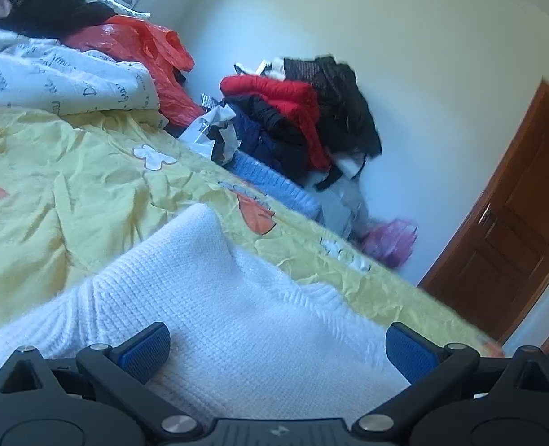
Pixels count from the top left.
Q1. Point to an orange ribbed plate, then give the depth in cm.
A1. I can't answer that: there isn't an orange ribbed plate in the photo.

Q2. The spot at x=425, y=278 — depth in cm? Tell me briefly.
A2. Somewhere near 213.3 cm.

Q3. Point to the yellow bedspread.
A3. x=36, y=198

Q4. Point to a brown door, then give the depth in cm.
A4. x=521, y=225, 190.4 cm

